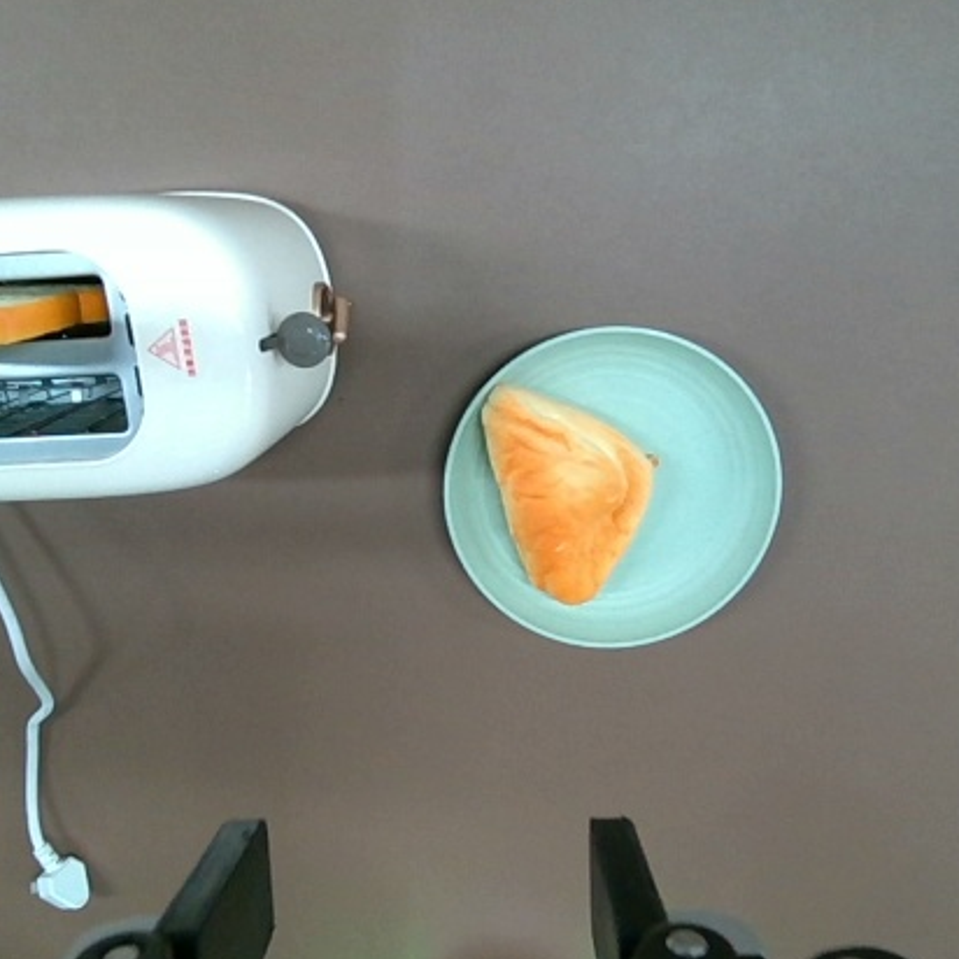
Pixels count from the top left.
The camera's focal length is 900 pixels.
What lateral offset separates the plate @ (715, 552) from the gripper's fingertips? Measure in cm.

Right: 14.6 centimetres

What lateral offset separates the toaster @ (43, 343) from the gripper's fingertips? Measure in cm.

Left: 18.8 centimetres

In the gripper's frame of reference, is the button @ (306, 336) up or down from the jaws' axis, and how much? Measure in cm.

Up: 10.6 centimetres

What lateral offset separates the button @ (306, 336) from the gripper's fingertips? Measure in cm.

Left: 7.4 centimetres

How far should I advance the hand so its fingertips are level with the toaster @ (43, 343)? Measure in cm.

24.9 centimetres

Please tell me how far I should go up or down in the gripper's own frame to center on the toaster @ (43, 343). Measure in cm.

Up: 10.3 centimetres

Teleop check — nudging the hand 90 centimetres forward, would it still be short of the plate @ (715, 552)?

No

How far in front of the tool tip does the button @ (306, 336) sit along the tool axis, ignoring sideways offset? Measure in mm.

256 millimetres

